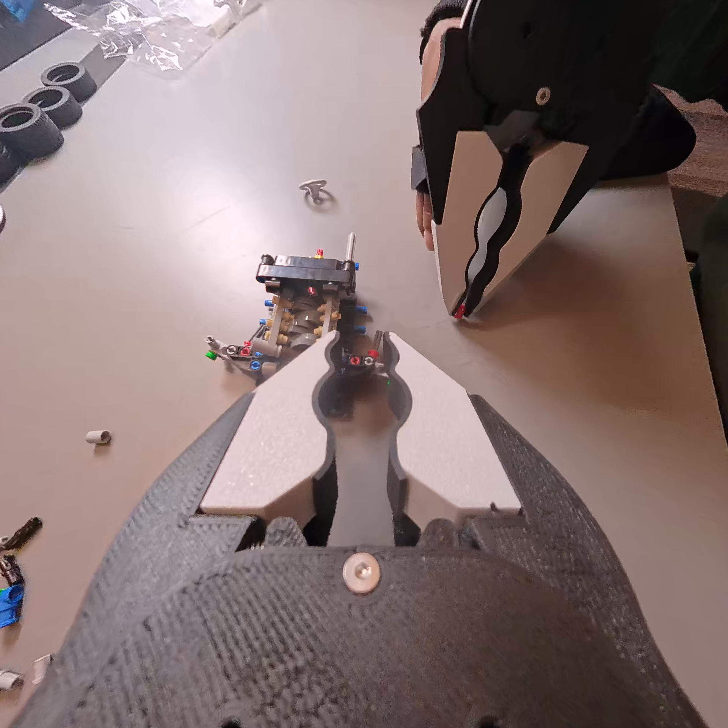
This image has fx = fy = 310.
Q1. If I'm looking through this camera, how far away is pixel <601, 656> in centimetres?
A1. 4.2

Q2. I want to know how far pixel <171, 57> is from the camera. Measure in centimetres.
A2. 33.8

Q3. distance camera pixel <208, 281>
Measure in centimetres.
A3. 22.8

Q4. How much extra distance from the camera does pixel <109, 410> have compared with pixel <464, 531> in centimetres?
A4. 12.6

Q5. Depth of pixel <422, 494> from the viewer in centimetres?
A5. 6.8

Q6. How far into the scene is pixel <489, 398>, counting from the camera in centimetres?
A6. 19.5

Q7. what's the real distance pixel <464, 531> to pixel <489, 398>
Measure in centimetres.
A7. 14.5

